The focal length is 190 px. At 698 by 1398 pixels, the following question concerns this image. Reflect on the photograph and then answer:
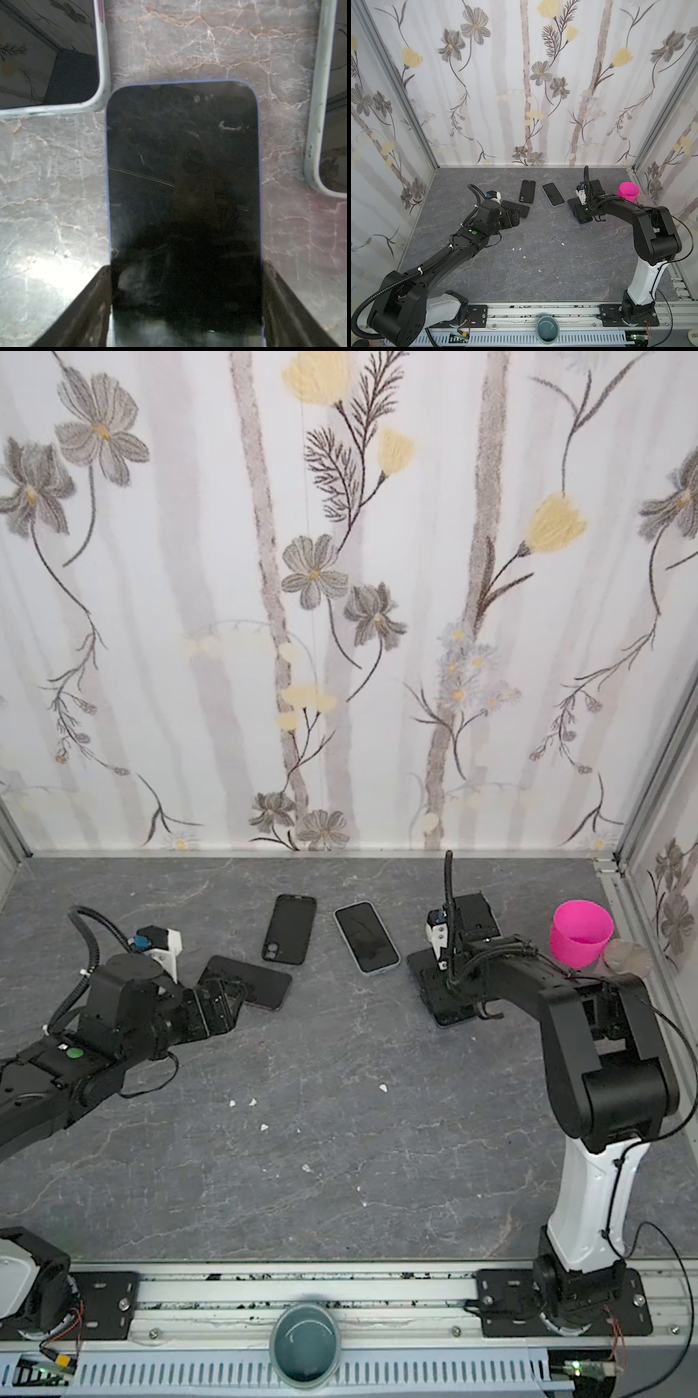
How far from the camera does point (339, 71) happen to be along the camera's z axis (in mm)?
93

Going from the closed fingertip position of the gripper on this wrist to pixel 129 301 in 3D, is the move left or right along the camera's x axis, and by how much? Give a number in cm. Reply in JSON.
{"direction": "left", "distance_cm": 2.4}

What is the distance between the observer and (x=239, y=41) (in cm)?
10.6

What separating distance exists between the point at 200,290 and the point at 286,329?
1.34 inches

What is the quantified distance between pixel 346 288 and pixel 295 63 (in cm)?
12.4

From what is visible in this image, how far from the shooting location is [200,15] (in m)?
0.107

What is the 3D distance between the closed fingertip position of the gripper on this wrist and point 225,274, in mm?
23

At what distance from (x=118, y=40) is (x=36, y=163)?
8.1 centimetres

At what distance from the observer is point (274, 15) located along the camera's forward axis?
10.4 cm

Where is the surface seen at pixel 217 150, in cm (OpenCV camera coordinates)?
(1.9, -0.9, 8.2)

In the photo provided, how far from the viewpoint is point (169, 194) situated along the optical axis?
0.279ft

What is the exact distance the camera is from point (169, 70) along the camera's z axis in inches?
4.30

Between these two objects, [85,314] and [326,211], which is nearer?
[85,314]

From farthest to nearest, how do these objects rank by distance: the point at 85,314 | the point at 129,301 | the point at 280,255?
the point at 280,255 > the point at 129,301 > the point at 85,314

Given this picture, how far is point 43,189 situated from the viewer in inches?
4.62

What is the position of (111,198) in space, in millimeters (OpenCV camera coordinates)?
(-27, 10, 88)

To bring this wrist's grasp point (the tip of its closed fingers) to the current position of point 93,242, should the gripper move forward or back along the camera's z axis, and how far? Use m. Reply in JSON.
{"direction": "forward", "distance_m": 0.021}

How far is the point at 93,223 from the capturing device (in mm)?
116

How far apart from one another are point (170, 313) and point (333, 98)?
12.4 cm

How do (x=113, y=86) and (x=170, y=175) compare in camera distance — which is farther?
(x=113, y=86)

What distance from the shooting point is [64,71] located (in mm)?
103

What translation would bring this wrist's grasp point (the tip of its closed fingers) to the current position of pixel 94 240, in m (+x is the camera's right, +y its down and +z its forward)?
(-0.050, -0.011, 0.021)

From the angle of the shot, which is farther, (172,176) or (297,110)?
(297,110)

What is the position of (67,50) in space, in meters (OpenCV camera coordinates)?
(-0.054, -0.059, 0.102)

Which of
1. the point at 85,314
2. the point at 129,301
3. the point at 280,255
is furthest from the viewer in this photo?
the point at 280,255

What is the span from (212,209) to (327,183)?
0.065 metres

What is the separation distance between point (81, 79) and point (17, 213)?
80 millimetres
